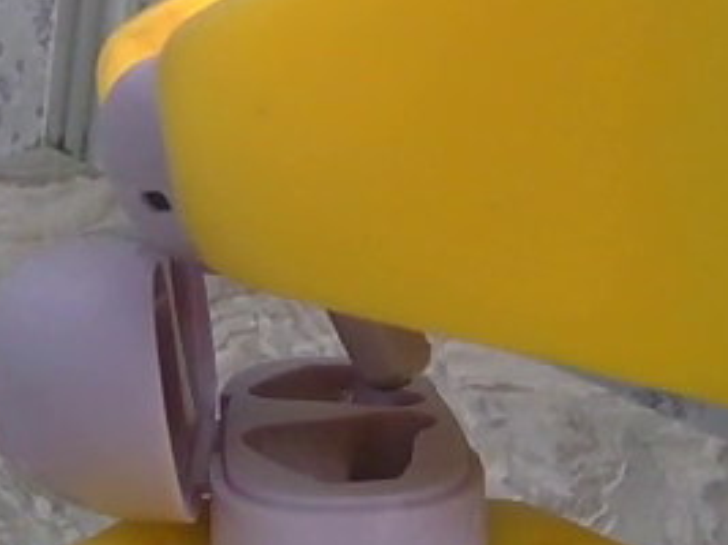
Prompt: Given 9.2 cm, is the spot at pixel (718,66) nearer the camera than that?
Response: Yes.

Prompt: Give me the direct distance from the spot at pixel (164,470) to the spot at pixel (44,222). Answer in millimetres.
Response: I'd say 731 mm.

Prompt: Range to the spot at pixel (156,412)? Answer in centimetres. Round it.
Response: Approximately 7 cm.

